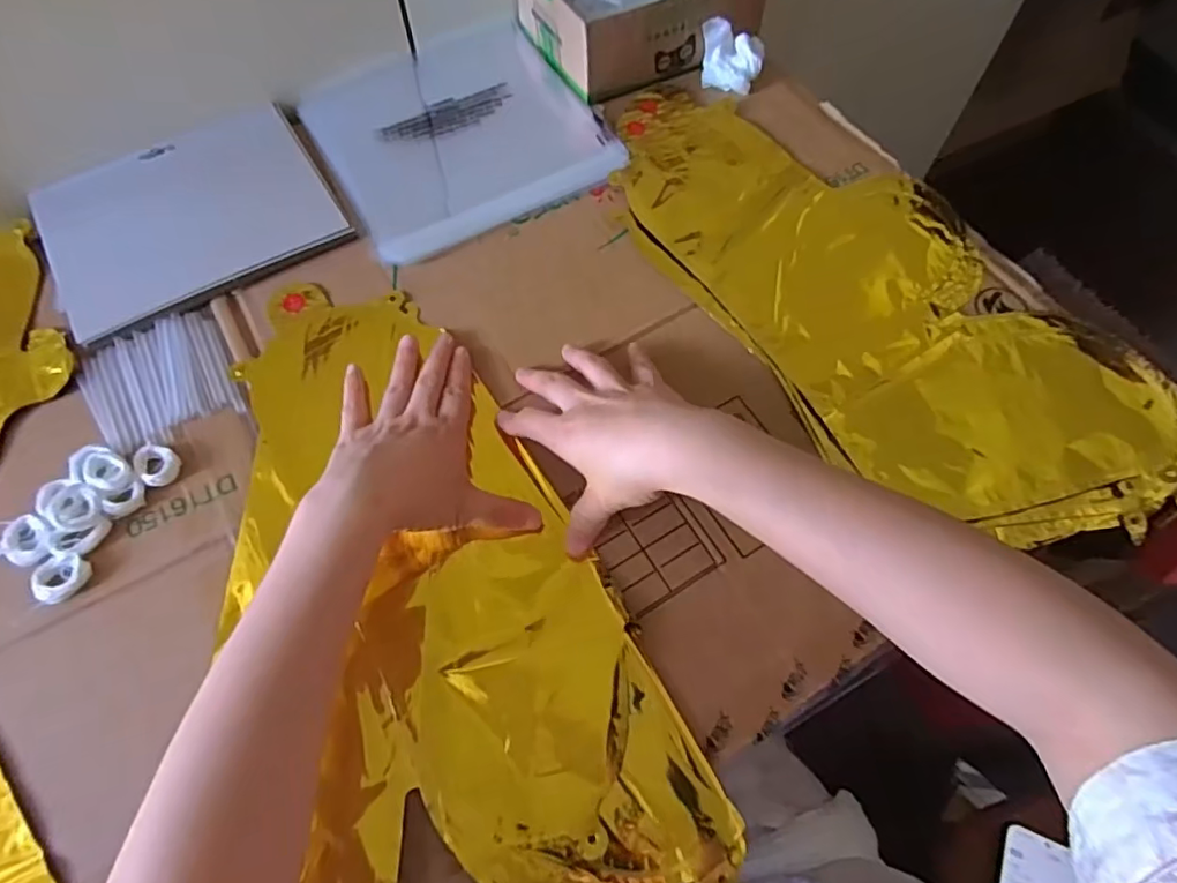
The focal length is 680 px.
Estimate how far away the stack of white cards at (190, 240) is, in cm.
49.9
